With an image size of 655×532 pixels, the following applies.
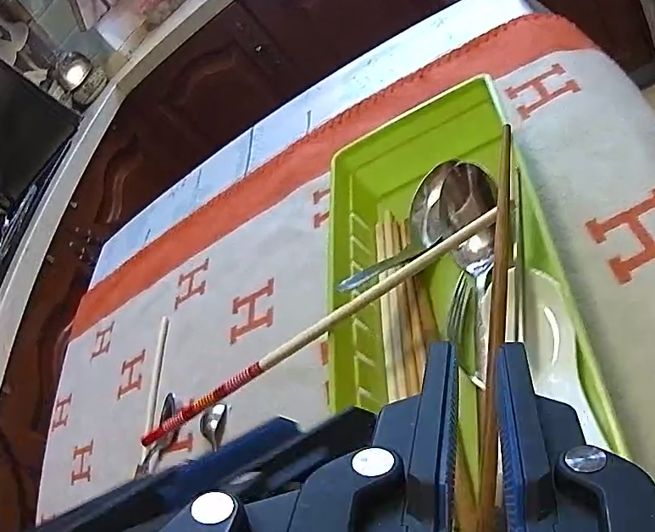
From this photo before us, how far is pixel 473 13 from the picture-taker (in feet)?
1.515

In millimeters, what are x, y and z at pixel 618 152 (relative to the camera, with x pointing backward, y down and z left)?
(-257, -64, -162)

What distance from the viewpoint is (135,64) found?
1060 millimetres

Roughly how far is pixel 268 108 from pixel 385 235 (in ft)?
2.890

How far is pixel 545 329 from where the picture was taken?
22.2cm

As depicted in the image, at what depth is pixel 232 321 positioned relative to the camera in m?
0.409

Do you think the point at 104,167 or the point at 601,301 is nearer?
the point at 601,301

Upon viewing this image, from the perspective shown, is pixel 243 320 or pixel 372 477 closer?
pixel 372 477

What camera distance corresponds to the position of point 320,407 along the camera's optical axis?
30.2cm

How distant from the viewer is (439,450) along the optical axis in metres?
0.084

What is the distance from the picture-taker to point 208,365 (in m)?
0.399

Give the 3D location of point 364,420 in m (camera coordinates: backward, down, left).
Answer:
(-0.156, 0.047, -0.010)

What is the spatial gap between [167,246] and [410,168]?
333mm

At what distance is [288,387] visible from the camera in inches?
12.92

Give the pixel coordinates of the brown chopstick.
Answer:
(496, 313)

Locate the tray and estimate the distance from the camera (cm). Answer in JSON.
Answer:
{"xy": [357, 178], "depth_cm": 35.7}

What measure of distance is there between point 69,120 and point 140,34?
39.3cm

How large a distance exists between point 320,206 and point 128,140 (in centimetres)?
83.1
